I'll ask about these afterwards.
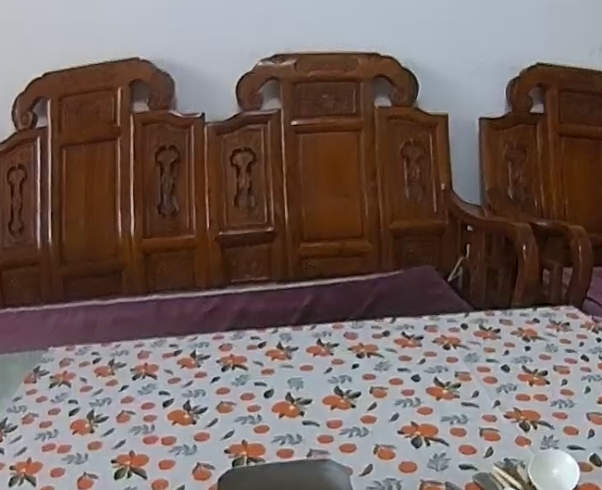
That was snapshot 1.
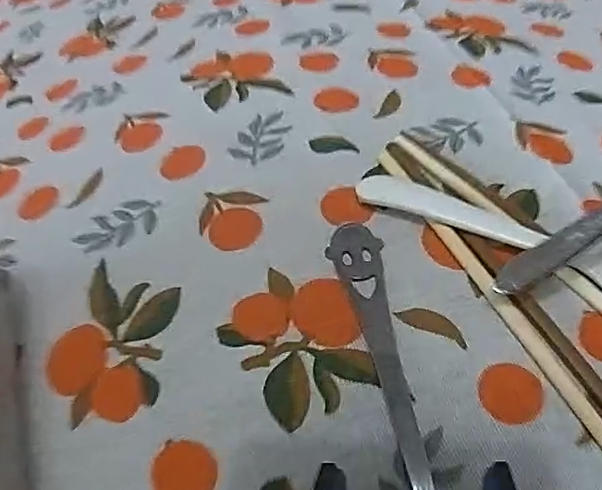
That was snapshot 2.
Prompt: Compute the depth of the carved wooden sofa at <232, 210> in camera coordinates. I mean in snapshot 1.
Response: 5.3 ft.

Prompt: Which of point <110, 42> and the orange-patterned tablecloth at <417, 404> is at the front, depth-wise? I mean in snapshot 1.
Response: The orange-patterned tablecloth at <417, 404>.

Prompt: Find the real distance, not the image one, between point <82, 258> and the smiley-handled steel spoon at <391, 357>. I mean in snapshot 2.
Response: 0.4 ft.

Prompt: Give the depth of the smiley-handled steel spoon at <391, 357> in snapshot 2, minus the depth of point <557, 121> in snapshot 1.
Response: -4.8 ft.

